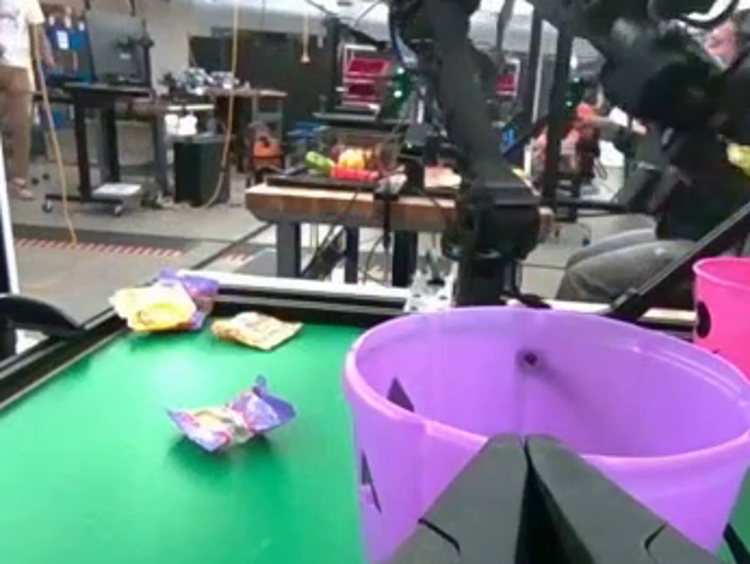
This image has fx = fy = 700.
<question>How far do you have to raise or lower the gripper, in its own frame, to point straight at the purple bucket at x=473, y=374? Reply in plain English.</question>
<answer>Go 0.087 m down.</answer>
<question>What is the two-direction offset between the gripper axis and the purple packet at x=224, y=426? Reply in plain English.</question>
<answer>Shift 0.182 m left and 0.164 m down.</answer>
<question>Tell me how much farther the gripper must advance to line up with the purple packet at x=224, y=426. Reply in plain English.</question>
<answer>About 0.347 m along the axis.</answer>
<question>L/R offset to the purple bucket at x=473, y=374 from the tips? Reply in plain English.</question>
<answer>0.007 m left, more or less.</answer>
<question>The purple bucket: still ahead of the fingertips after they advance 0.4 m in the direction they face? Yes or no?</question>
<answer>No</answer>
